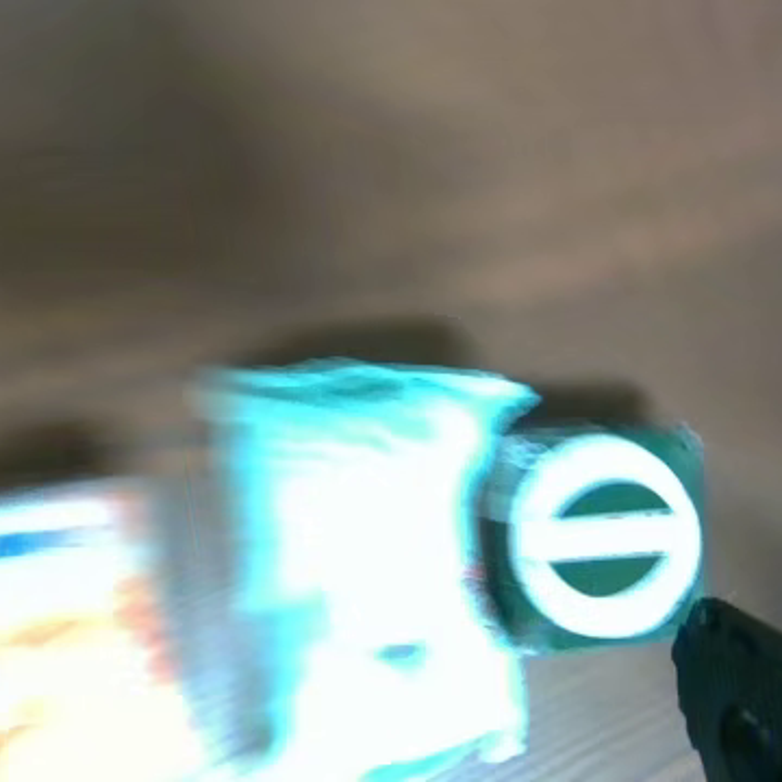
Query: Project the fingertip-to-round label at pixel (589, 463) vector onto the approach axis: how long is it? Round it. Tell me briefly.
Result: 0.11 metres ahead.
Query: how far left or right do the fingers have to go to be in line with the round label at pixel (589, 463)
Round it. Tell me briefly.
Result: Roughly 0.08 metres to the right.
